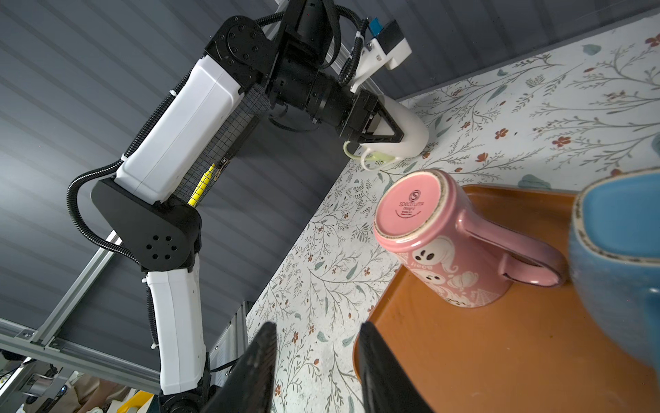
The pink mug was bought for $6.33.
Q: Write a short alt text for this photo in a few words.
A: Robot arm and mugs on a floral tabletop
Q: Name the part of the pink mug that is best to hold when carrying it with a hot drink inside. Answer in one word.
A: Handle
Q: what depth is the pink mug located at (439, 246) at
(Unit: inches)
A: Roughly 7.3in
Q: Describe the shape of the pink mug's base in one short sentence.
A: The base of the pink mug is round.
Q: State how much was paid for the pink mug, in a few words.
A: $6.33
